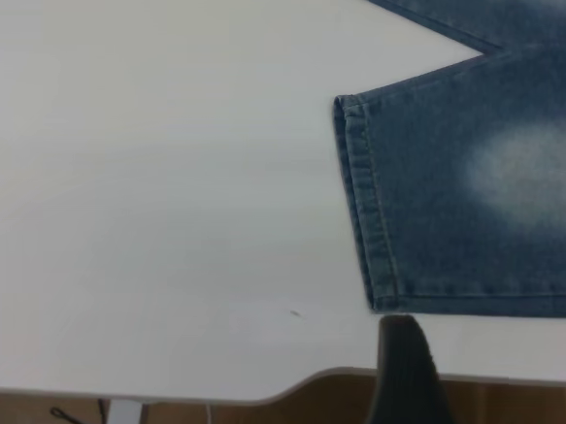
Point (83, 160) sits forty-nine centimetres from the camera.
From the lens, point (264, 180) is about forty-eight centimetres away.
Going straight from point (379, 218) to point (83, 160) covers twenty-four centimetres.
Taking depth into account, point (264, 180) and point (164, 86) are thirteen centimetres apart.
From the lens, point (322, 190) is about forty-seven centimetres away.
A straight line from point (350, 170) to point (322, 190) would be three centimetres long.
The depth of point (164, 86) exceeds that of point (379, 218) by seven centimetres.
